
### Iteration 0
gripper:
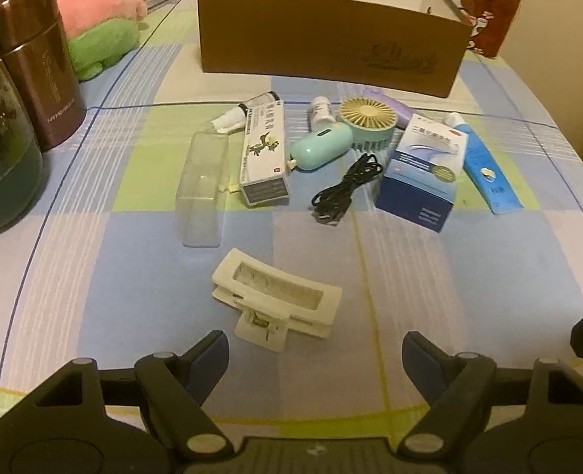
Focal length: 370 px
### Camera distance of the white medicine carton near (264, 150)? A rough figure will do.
32cm.

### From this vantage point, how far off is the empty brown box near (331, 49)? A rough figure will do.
42cm.

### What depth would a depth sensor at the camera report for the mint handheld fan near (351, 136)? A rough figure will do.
36cm.

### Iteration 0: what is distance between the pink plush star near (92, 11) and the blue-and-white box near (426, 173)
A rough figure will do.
46cm.


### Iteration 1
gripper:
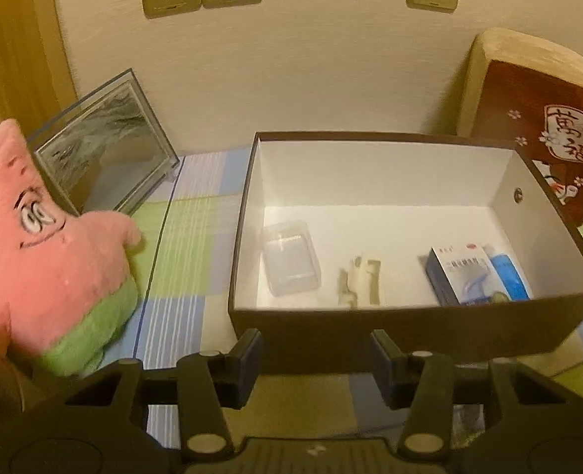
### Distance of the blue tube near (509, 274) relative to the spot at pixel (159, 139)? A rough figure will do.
52cm.

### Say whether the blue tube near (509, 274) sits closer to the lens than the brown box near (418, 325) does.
No.

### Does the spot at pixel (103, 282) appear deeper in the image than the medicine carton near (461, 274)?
No.


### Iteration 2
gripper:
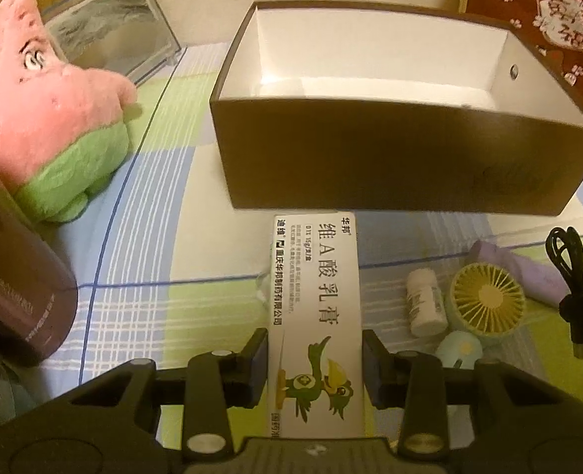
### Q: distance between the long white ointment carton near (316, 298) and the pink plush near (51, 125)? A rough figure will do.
28cm.

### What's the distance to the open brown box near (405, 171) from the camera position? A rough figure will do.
29cm.

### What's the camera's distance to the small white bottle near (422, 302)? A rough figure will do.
26cm.

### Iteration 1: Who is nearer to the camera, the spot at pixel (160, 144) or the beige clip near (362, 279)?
The beige clip near (362, 279).

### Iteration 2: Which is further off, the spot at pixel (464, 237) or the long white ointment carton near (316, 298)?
The spot at pixel (464, 237).


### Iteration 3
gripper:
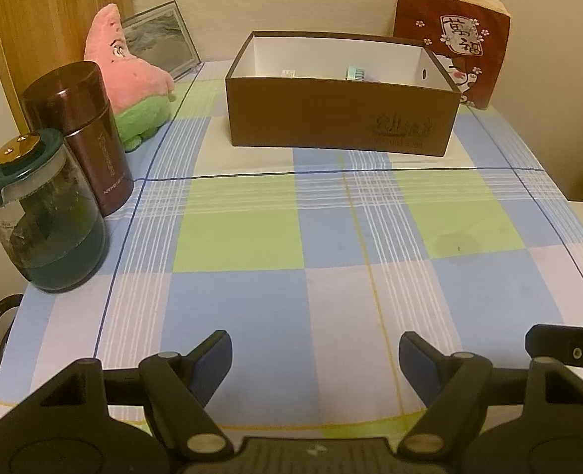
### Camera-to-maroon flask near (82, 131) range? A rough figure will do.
38cm.

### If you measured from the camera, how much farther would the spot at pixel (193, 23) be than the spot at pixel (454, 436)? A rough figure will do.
69cm.

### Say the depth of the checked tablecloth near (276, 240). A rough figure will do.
44cm.

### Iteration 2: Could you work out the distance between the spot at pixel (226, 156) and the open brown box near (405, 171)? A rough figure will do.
14cm.

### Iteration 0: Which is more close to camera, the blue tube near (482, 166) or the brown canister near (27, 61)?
The brown canister.

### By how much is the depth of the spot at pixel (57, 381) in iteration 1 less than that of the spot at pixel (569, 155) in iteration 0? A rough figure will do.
14cm.

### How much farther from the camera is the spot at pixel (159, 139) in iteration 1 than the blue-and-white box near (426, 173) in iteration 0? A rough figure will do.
23cm.

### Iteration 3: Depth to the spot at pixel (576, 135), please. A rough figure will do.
100cm.

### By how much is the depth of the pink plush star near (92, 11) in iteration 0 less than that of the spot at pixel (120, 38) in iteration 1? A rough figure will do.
7cm.

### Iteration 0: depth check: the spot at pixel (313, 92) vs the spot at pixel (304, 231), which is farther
The spot at pixel (313, 92).

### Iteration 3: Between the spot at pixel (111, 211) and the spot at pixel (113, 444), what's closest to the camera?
The spot at pixel (113, 444).

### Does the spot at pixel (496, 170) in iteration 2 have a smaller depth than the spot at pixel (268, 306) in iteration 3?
Yes.

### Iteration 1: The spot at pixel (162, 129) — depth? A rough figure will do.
54cm.

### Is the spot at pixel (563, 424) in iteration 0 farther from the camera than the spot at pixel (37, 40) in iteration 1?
No.

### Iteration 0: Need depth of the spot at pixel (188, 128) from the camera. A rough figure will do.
39cm.

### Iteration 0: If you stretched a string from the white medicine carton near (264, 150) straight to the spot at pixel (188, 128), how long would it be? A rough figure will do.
13cm.

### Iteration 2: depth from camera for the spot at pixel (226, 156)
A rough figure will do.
29cm.

